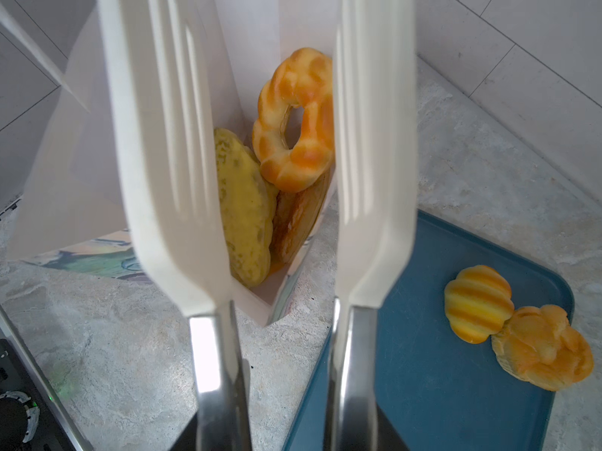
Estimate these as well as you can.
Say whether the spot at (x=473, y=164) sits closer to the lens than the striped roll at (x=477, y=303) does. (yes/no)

no

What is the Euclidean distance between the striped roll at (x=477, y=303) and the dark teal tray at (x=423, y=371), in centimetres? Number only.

10.3

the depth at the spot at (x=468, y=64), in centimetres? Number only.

43.4

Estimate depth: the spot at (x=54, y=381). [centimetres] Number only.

30.3

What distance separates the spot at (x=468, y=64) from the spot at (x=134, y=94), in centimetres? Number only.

52.6

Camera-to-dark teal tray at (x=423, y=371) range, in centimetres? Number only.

32.3

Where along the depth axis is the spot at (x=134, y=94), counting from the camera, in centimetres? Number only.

4.8

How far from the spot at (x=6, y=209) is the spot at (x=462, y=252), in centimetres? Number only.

72.5

